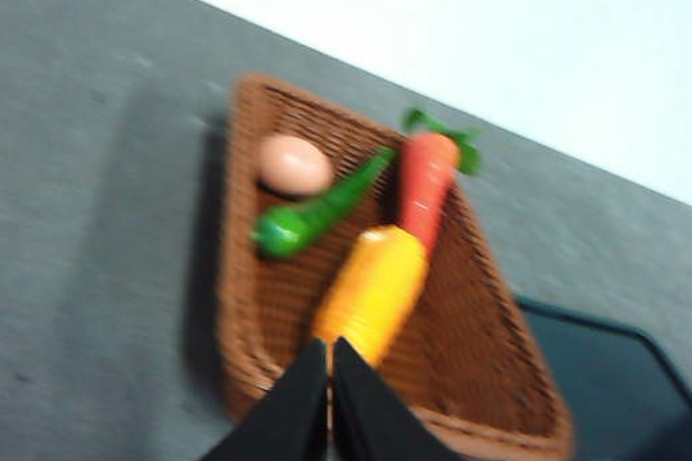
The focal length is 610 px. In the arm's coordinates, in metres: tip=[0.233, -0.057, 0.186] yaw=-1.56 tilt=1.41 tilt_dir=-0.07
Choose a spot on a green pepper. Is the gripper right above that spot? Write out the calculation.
Green pepper: pixel (313, 214)
Spot straight below the gripper: below the picture
Offset right in the picture ≈ 0.043 m
Offset up in the picture ≈ 0.251 m
Picture right, in the arm's axes = (cos(yaw), sin(yaw)) = (cos(-1.56), sin(-1.56)) = (0.011, -1.000)
Picture up, in the arm's axes = (-sin(yaw), cos(yaw)) = (1.000, 0.011)
Move = offset right · picture right + offset up · picture up = 0.043 · (0.011, -1.000) + 0.251 · (1.000, 0.011) = (0.251, -0.040) m
New position = tip + move = (0.233, -0.057) + (0.251, -0.040) = (0.484, -0.097) m
Length of the move = √(0.251² + (-0.040)²) = 0.254 m
Lined up (within 0.02 m)? 0.254 ≥ 0.02, so no
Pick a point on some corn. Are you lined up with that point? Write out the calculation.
Corn: pixel (374, 295)
Spot straight below the gripper: below the picture
Offset right in the picture ≈ 0.077 m
Offset up in the picture ≈ 0.175 m
Picture right, in the arm's axes = (cos(yaw), sin(yaw)) = (cos(-1.56), sin(-1.56)) = (0.011, -1.000)
Picture up, in the arm's axes = (-sin(yaw), cos(yaw)) = (1.000, 0.011)
Move = offset right · picture right + offset up · picture up = 0.077 · (0.011, -1.000) + 0.175 · (1.000, 0.011) = (0.176, -0.075) m
New position = tip + move = (0.233, -0.057) + (0.176, -0.075) = (0.409, -0.132) m
Length of the move = √(0.176² + (-0.075)²) = 0.191 m
Lined up (within 0.02 m)? 0.191 ≥ 0.02, so no
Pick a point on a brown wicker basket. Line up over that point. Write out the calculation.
Brown wicker basket: pixel (495, 360)
Spot straight below the gripper: below the picture
Offset right in the picture ≈ 0.167 m
Offset up in the picture ≈ 0.177 m
Picture right, in the arm's axes = (cos(yaw), sin(yaw)) = (cos(-1.56), sin(-1.56)) = (0.011, -1.000)
Picture up, in the arm's axes = (-sin(yaw), cos(yaw)) = (1.000, 0.011)
Move = offset right · picture right + offset up · picture up = 0.167 · (0.011, -1.000) + 0.177 · (1.000, 0.011) = (0.179, -0.165) m
New position = tip + move = (0.233, -0.057) + (0.179, -0.165) = (0.412, -0.222) m
Length of the move = √(0.179² + (-0.165)²) = 0.243 m
Lined up before moving (within 0.02 m)? 0.243 ≥ 0.02, so no
